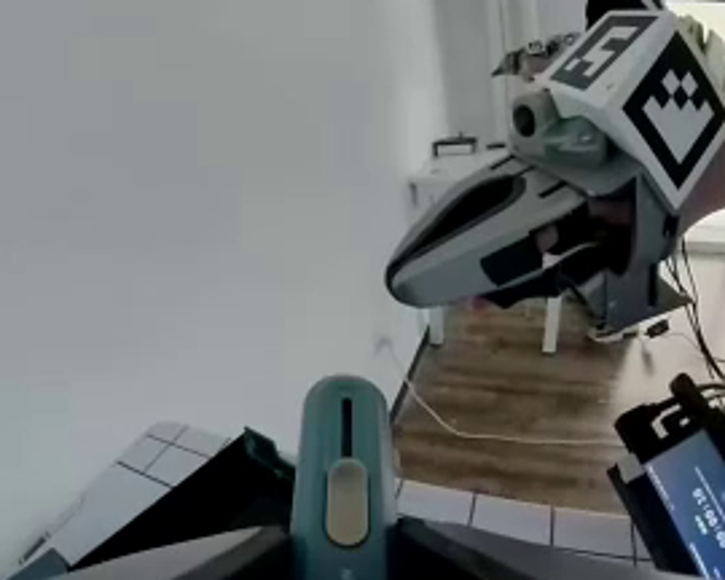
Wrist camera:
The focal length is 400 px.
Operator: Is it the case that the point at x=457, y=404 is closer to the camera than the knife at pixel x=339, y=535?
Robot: Nope
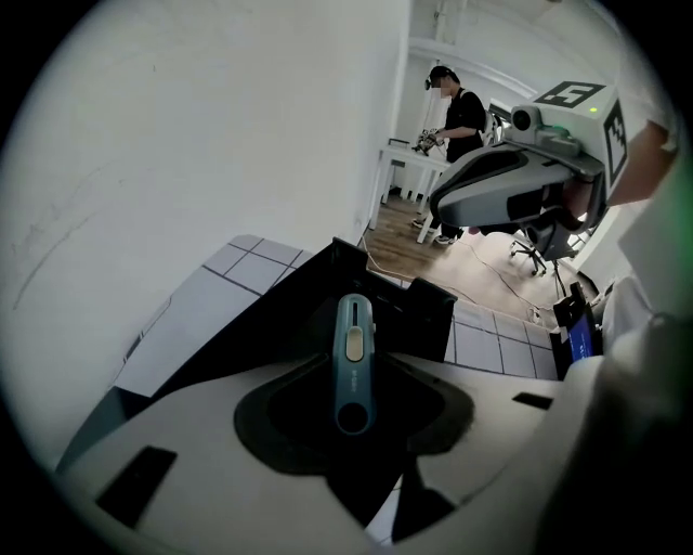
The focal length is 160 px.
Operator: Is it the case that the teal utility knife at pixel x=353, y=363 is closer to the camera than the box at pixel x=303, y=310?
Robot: Yep
